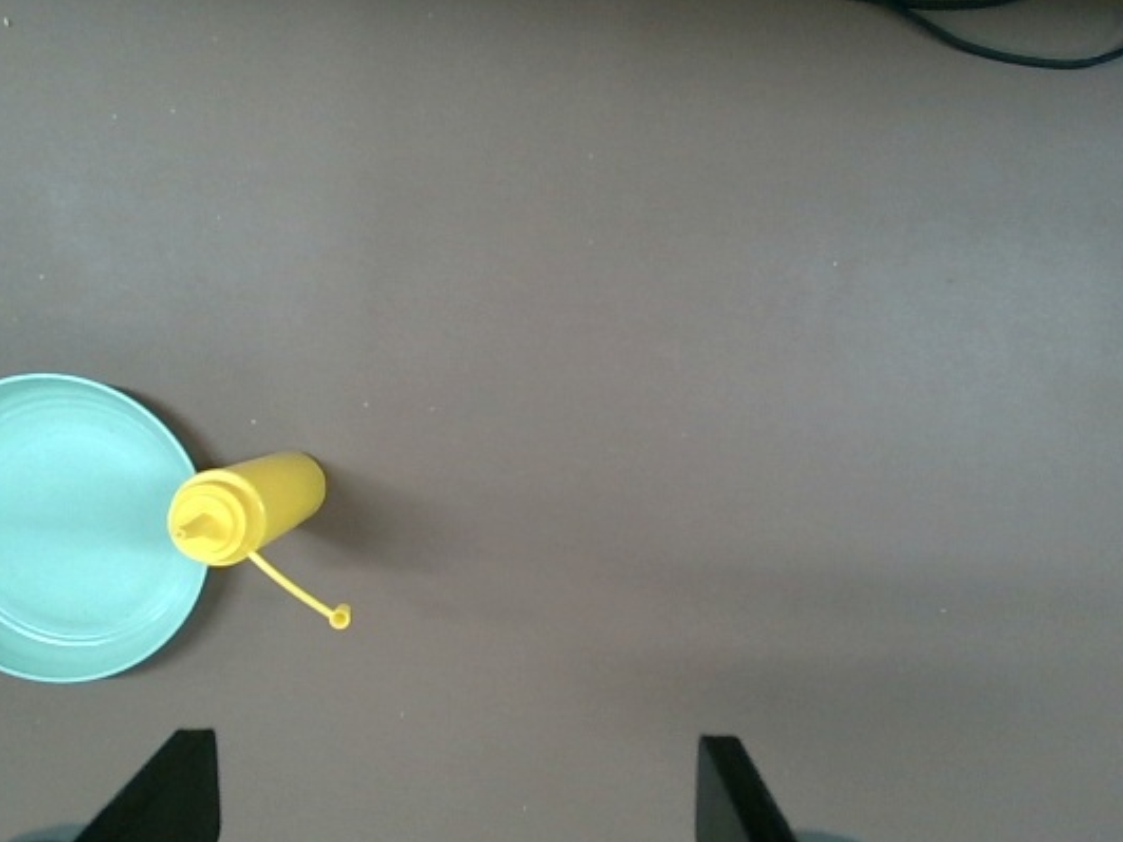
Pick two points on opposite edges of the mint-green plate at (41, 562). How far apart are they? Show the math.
Actual size ~ 19.7 cm
Edge pixels: (28, 377), (66, 680)
Apparent size = sqrt((66 - 28)**2 + (680 - 377)**2) = 305 px
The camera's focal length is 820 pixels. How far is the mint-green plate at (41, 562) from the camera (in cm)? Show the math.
Depth = focal length * actual size / apparent size = 820 * 19.7 / 305 = 53.0 cm
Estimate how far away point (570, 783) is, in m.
0.558
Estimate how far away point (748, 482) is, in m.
0.540
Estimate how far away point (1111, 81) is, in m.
0.520
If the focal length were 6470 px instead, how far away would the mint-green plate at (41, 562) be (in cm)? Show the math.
Depth = focal length * actual size / apparent size = 6470 * 19.7 / 305 = 417.9 cm
